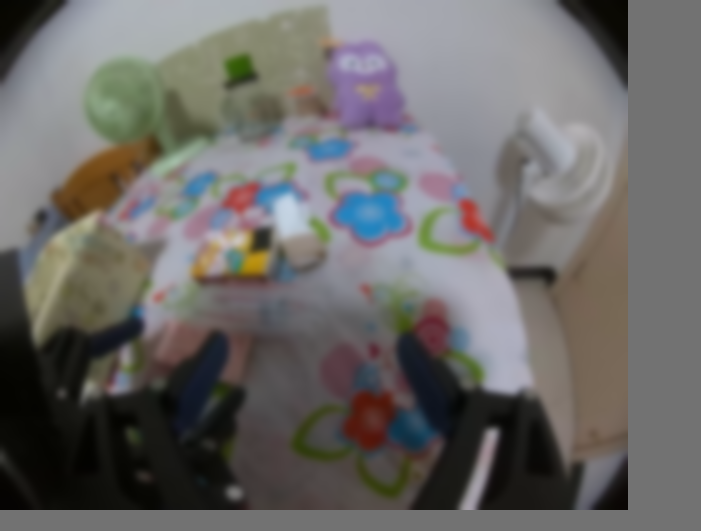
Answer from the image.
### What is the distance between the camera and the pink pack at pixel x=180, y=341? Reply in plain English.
The distance between the camera and the pink pack at pixel x=180, y=341 comes out to 17.3 cm.

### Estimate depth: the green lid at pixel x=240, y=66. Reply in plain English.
In this image, the depth of the green lid at pixel x=240, y=66 is roughly 31.4 cm.

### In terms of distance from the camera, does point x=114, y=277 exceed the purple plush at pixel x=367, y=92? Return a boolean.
false

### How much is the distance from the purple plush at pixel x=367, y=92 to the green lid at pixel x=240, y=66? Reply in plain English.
A string stretched from the purple plush at pixel x=367, y=92 to the green lid at pixel x=240, y=66 would measure 23.9 cm.

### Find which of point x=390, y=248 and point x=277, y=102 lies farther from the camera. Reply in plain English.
In this photo, of point x=390, y=248 and point x=277, y=102, the more distant one is point x=277, y=102.

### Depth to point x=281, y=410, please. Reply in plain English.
Point x=281, y=410 has a depth from the camera of 13.4 cm.

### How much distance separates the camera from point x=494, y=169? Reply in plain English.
From the lens, point x=494, y=169 is about 50.4 cm away.

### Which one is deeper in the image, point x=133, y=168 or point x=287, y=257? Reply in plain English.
Measured from the camera, the farther of point x=287, y=257 and point x=133, y=168 is point x=133, y=168.

